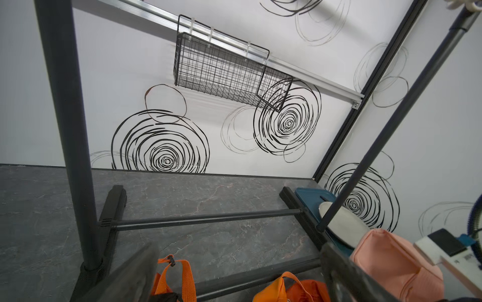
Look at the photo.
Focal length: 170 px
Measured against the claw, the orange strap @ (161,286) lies left.
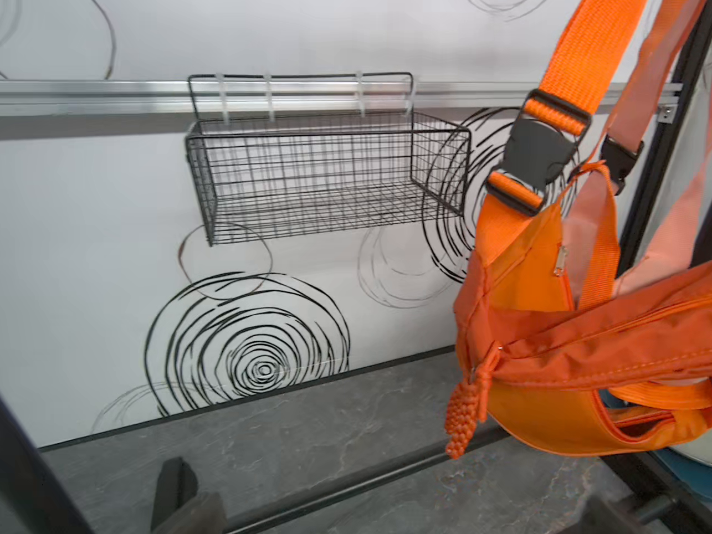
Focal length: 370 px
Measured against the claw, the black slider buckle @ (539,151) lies right.
